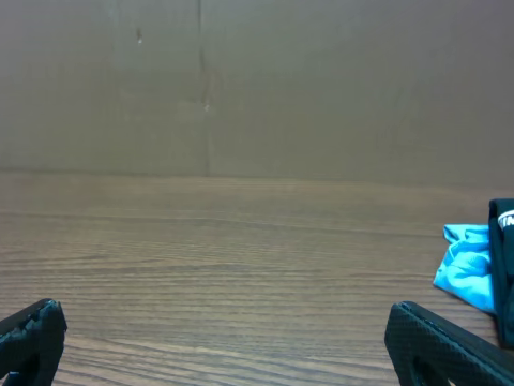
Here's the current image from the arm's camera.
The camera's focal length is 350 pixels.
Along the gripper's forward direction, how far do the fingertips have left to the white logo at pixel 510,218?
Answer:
approximately 239 mm
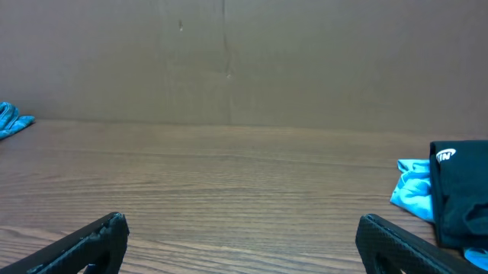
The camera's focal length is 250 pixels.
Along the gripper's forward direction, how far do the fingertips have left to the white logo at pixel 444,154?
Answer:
approximately 239 mm
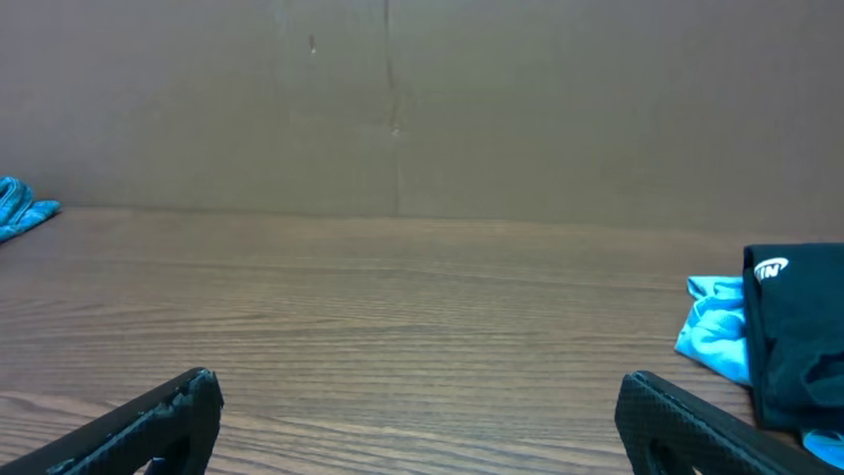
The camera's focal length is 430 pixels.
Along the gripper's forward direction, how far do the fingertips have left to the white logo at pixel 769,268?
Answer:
approximately 239 mm
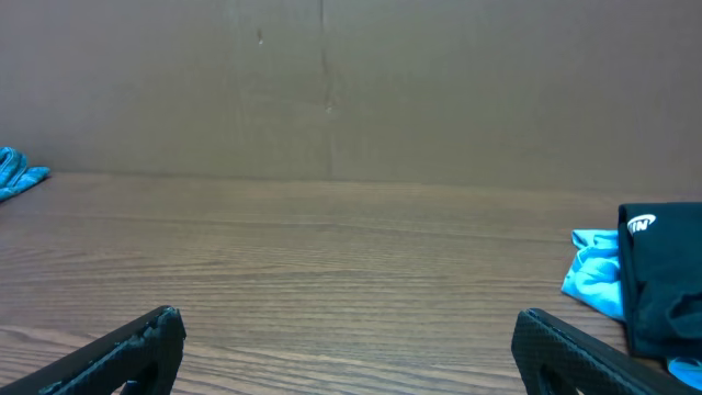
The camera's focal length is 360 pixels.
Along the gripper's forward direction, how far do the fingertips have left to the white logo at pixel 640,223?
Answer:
approximately 239 mm
